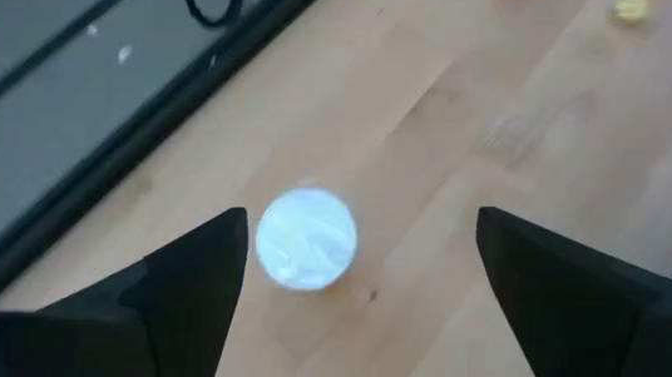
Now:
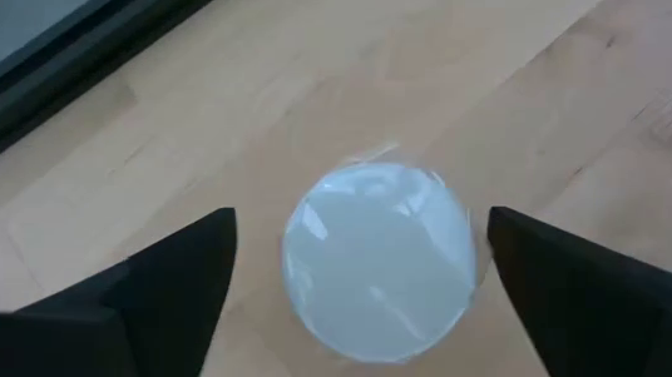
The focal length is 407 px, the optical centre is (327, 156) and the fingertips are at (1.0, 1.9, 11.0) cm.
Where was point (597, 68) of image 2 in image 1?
[447, 116]
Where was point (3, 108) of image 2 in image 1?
[68, 205]
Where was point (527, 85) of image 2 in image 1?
[403, 135]
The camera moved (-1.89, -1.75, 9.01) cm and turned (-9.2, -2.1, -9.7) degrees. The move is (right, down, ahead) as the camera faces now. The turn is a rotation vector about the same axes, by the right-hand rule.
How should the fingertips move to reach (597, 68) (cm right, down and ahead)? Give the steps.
Match in image 1: (447, 116)
Lens distortion: small
Corrected for the turn = (447, 116) rotated by (9.2, 2.1, 9.7) degrees = (478, 71)
Parallax in x = 478 − 597 = -119 px
Pixels from centre = 478 − 327 = 151 px
Depth = (focal length × move right − pixels from centre × move ahead) / parallax = (407 × (-1.89) − 151 × 9.01) / (-119) = (-769.23 − 1360.51) / (-119) = -2129.74 / (-119) = 17.9 cm
Right of the camera = (x − centre x) × depth / focal length = (597 − 327) × 17.9 / 407 = 11.9 cm
Down from the camera = (y − centre y) × depth / focal length = (68 − 156) × 17.9 / 407 = -3.9 cm
Offset = (right, down, depth) − fingertips = (11.9, -3.9, 17.9) − (1.0, 1.9, 11.0) = (10.9, -5.8, 6.9) cm
Between the fingers? no
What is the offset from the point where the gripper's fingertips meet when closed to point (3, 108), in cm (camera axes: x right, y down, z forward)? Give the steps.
Match in image 1: (68, 205)
Lens distortion: small
Corrected for the turn = (68, 205) rotated by (9.2, 2.1, 9.7) degrees = (89, 97)
Parallax in x = 89 − 3 = 86 px
Pixels from centre = 89 − 327 = -238 px
Depth = (focal length × move right − pixels from centre × move ahead) / parallax = (407 × (-1.89) − (-238) × 9.01) / 86 = (-769.23 − (-2144.38)) / 86 = 1375.15 / 86 = 16.0 cm
Right of the camera ≈ -13.0 cm
Down from the camera ≈ -1.9 cm
Offset = (right, down, depth) − fingertips = (-13.0, -1.9, 16.0) − (1.0, 1.9, 11.0) = (-14.0, -3.8, 5.0) cm
Between the fingers? no
